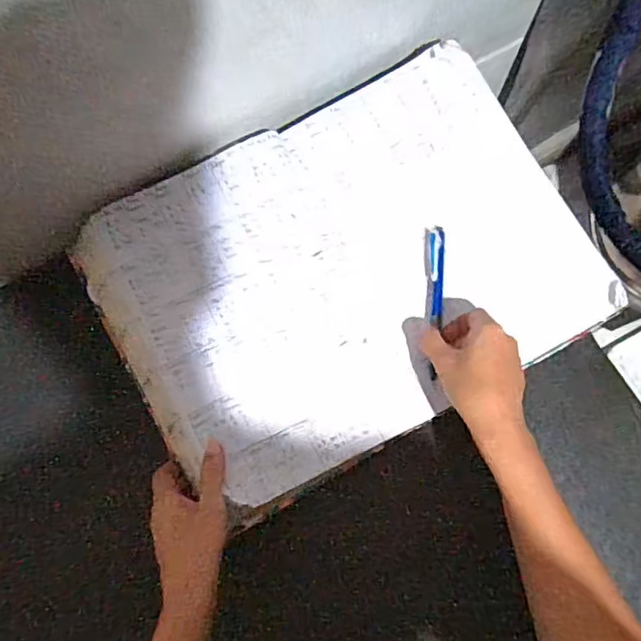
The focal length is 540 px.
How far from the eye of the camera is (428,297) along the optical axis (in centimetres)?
49.6

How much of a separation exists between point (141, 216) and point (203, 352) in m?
0.139

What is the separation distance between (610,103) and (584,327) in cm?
36.2

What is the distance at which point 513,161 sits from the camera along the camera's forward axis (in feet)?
1.668

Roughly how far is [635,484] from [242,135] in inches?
18.74

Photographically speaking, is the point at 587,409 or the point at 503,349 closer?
the point at 503,349

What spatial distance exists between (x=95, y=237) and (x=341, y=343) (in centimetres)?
24.6

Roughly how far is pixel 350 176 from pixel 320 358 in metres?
0.178

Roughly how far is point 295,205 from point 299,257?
0.165ft

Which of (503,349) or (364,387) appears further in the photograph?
(364,387)

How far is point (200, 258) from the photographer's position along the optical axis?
0.495 metres

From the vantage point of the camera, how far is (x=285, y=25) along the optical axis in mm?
430

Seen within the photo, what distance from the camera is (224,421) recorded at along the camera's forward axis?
0.471 meters

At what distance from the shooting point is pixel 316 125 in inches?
20.57

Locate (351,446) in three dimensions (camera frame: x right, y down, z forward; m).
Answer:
(0.027, 0.111, 0.475)

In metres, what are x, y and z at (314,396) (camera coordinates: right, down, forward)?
(-0.005, 0.068, 0.482)

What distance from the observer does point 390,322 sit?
0.493 m

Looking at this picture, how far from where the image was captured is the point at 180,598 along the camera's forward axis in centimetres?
39.1

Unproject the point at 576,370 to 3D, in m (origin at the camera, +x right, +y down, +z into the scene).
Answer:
(0.237, 0.046, 0.498)

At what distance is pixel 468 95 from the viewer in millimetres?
519

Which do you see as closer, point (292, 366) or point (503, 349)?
point (503, 349)
